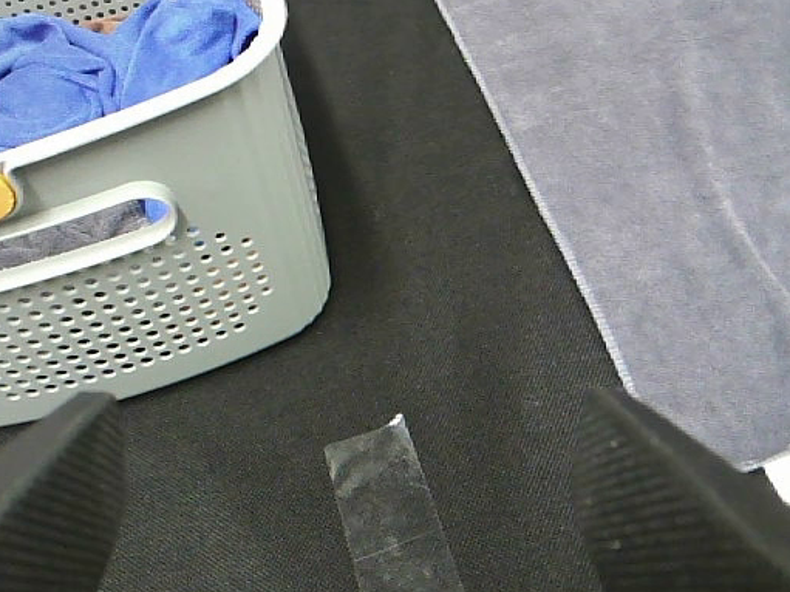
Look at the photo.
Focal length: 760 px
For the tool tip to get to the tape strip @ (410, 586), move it 3cm to the right, 20cm down and 17cm forward.
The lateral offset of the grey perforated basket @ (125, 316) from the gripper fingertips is 10cm to the left.
